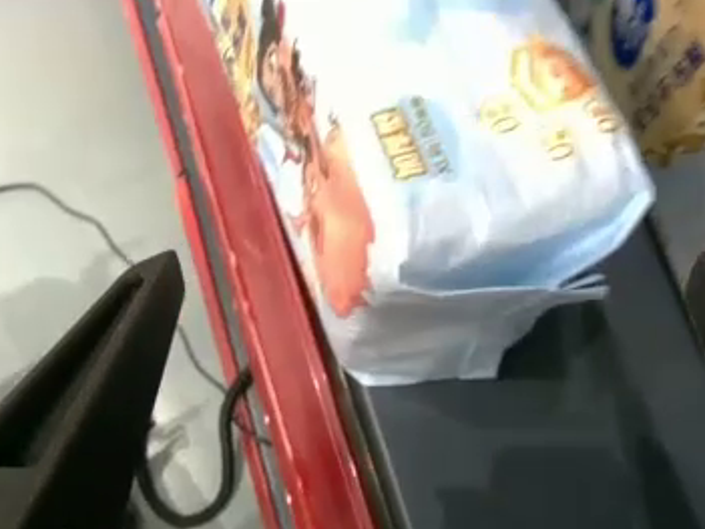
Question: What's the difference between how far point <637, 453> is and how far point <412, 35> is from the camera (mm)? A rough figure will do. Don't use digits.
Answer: seventy-nine millimetres

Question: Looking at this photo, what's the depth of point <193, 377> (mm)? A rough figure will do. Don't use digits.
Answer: one thousand one hundred twenty-two millimetres

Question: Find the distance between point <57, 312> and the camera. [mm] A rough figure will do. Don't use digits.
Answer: one thousand one hundred twenty millimetres

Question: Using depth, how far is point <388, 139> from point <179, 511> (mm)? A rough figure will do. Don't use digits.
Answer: one thousand forty-four millimetres

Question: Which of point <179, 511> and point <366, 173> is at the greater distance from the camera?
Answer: point <179, 511>

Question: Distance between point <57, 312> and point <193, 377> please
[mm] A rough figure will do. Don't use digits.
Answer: two hundred forty-nine millimetres

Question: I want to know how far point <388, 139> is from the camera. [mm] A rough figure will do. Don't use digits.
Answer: one hundred thirty-five millimetres

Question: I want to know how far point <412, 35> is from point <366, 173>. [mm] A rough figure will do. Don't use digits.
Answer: thirty-five millimetres

